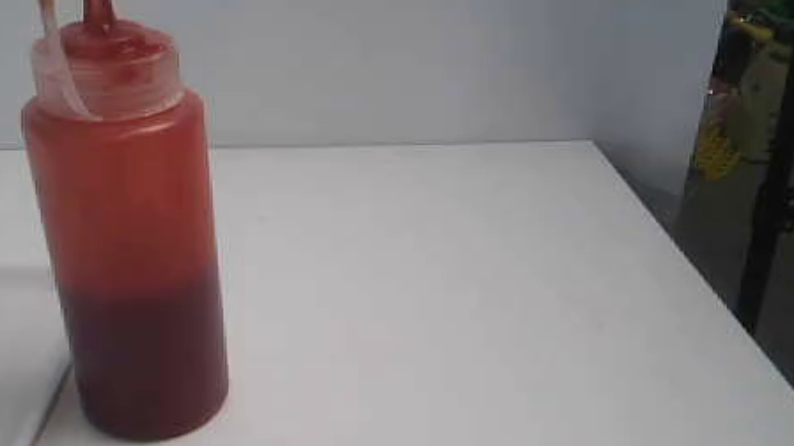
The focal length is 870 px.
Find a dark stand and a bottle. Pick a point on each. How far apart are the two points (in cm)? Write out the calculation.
Dark stand: at (786, 133), depth: about 70.8 cm
Bottle: at (130, 238), depth: about 33.8 cm
Gap in the image plane: about 45.1 cm
Depth gap = 70.8 - 33.8 = 37.0 cm
Straight-line distance = sqrt(gap in the image plane^2 + depth gap^2) = sqrt(45.1^2 + 37.0^2) = 58.3 cm
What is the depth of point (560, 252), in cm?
55.7
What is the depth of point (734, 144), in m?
2.65
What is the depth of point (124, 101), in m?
0.31
